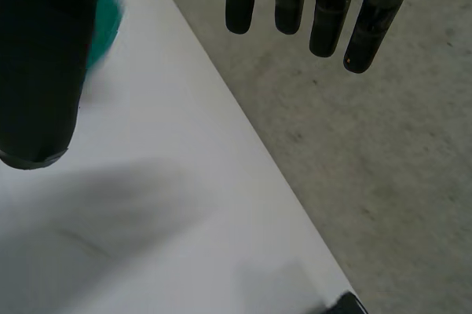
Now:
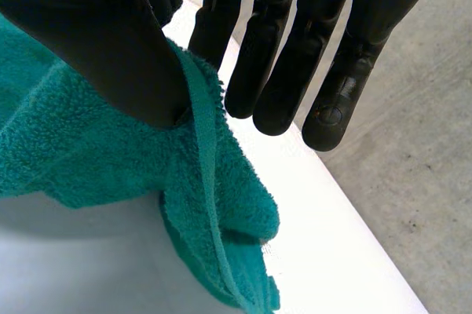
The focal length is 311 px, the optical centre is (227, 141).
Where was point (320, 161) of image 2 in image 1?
[221, 77]
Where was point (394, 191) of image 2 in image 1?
[285, 106]
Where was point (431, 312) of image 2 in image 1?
[305, 209]
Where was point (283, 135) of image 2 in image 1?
[182, 46]
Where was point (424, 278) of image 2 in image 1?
[302, 181]
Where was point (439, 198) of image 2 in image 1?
[320, 110]
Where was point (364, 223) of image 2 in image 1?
[257, 136]
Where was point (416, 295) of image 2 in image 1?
[295, 196]
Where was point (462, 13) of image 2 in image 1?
out of view
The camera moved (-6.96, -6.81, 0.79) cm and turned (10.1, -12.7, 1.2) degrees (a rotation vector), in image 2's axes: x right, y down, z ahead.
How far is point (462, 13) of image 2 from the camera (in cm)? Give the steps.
Same point in image 1: out of view, so can't triangulate
Depth by eye ≈ 58.0 cm
